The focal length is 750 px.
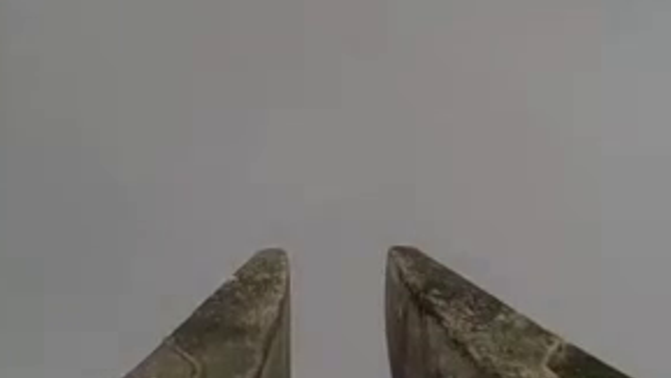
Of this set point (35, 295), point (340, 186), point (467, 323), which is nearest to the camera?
point (467, 323)

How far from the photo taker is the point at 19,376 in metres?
0.253

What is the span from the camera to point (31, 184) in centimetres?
29.8

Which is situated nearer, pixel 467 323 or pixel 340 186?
pixel 467 323

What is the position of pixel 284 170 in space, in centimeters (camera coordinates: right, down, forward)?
(-2.2, -0.8, 31.1)

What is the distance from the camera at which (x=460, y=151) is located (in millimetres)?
323

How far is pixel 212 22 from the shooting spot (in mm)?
357

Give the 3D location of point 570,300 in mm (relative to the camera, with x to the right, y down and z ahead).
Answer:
(86, 41, 288)

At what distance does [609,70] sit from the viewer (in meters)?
0.357

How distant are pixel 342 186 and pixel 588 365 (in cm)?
23.9

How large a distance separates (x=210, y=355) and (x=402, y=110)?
0.270 meters

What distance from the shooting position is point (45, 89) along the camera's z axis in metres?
0.326

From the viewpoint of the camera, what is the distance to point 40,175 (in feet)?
0.984

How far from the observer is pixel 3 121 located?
12.35 inches

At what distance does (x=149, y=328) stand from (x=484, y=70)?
0.623 feet

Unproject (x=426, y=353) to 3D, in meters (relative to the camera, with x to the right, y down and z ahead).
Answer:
(0.010, 0.018, 0.086)

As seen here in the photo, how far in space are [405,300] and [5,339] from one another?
214mm

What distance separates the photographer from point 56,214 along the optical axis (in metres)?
0.291

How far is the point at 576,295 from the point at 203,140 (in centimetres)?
16.0

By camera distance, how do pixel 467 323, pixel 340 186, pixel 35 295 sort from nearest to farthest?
pixel 467 323
pixel 35 295
pixel 340 186

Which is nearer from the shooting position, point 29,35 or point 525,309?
point 525,309

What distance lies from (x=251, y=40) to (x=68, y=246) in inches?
5.17

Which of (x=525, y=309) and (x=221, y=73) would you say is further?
(x=221, y=73)
